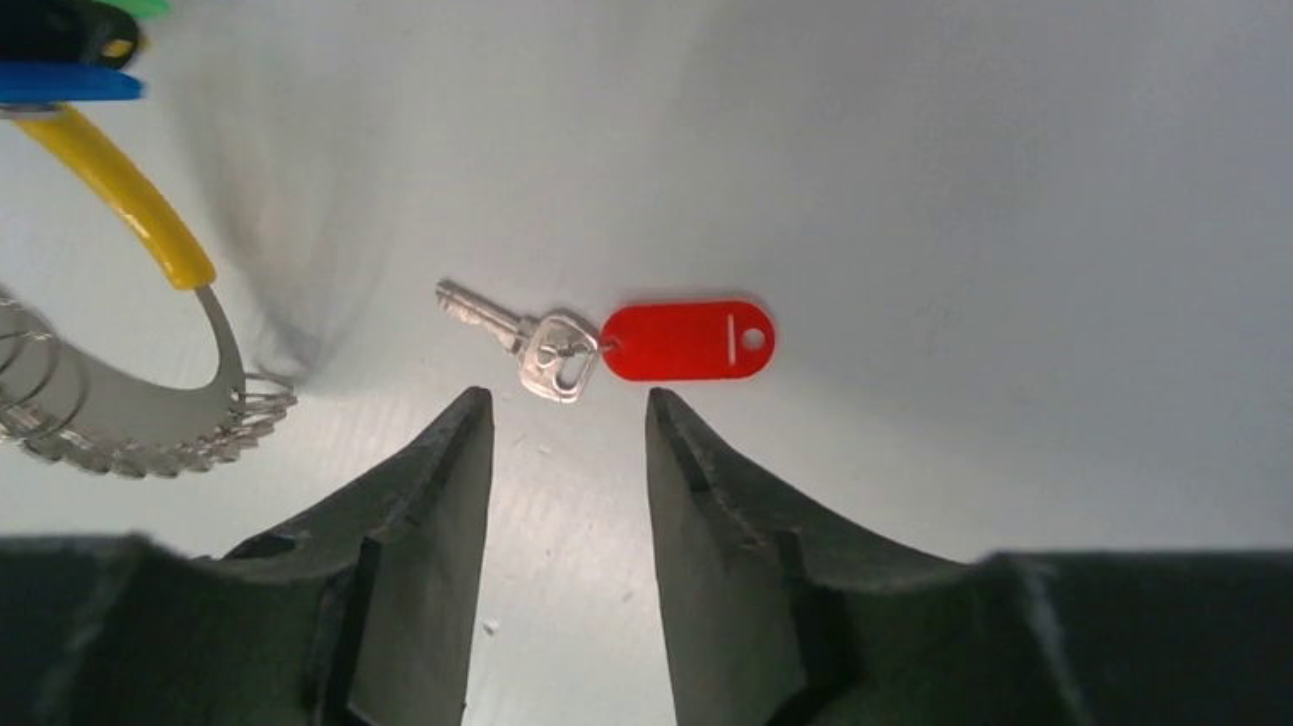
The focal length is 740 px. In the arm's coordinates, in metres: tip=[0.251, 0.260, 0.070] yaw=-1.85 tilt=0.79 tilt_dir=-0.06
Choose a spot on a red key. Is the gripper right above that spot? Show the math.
Red key: pixel (667, 341)
Spot straight below the gripper: (614, 351)
Gap right in the image ~ 0.016 m
Gap up in the image ~ 0.003 m
Image right, in the arm's axes = (cos(yaw), sin(yaw)) = (cos(-1.85), sin(-1.85)) = (-0.276, -0.961)
Image up, in the arm's axes = (-sin(yaw), cos(yaw)) = (0.961, -0.276)
Move = gap right * image right + gap up * image up = 0.016 * (-0.276, -0.961) + 0.003 * (0.961, -0.276) = (-0.002, -0.016) m
Goal = tip + move = (0.251, 0.260) + (-0.002, -0.016) = (0.249, 0.244) m
Distance to move = sqrt((-0.002)**2 + (-0.016)**2) = 0.016 m
Lined up (within 0.02 m)? 0.016 < 0.02, so yes
